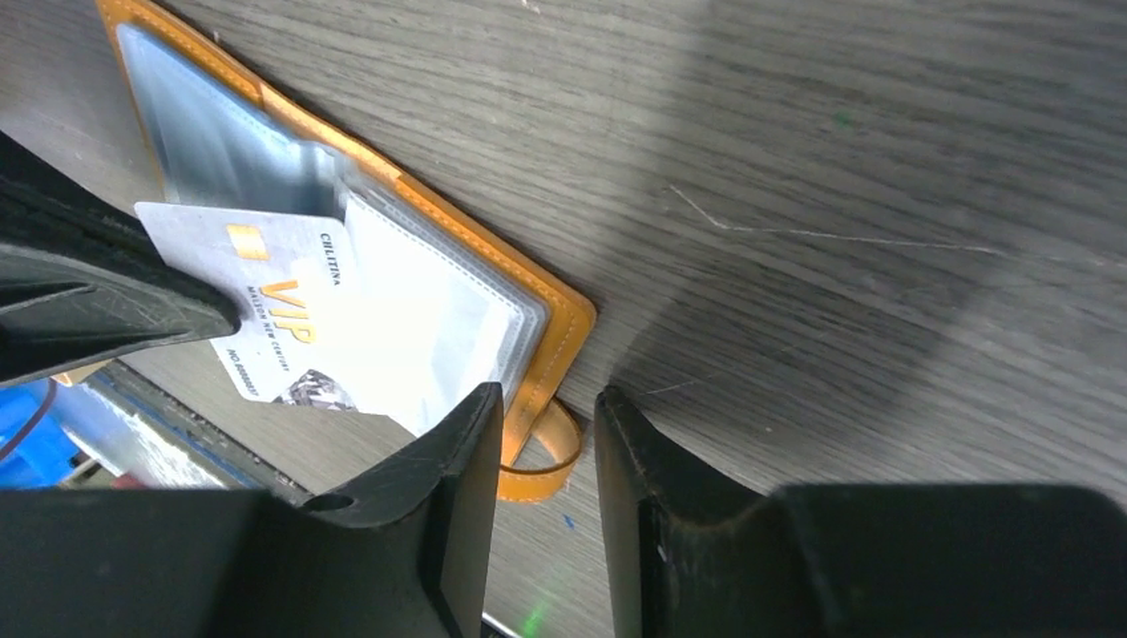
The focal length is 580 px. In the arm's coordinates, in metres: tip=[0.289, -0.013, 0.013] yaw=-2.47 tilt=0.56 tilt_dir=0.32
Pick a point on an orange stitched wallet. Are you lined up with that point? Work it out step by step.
Orange stitched wallet: pixel (537, 418)
Going straight down, the gripper lands at: (548, 392)
Gap right in the picture ≈ -0.004 m
Gap up in the picture ≈ -0.013 m
Picture right, in the arm's axes = (cos(yaw), sin(yaw)) = (cos(-2.47), sin(-2.47)) = (-0.783, -0.622)
Picture up, in the arm's axes = (-sin(yaw), cos(yaw)) = (0.622, -0.783)
Move = gap right × picture right + gap up × picture up = -0.004 × (-0.783, -0.622) + (-0.013) × (0.622, -0.783) = (-0.005, 0.013) m
New position = tip + move = (0.289, -0.013) + (-0.005, 0.013) = (0.284, 0.000) m
Distance to move = √((-0.005)² + 0.013²) = 0.014 m
Lined up (within 0.02 m)? 0.014 < 0.02, so yes
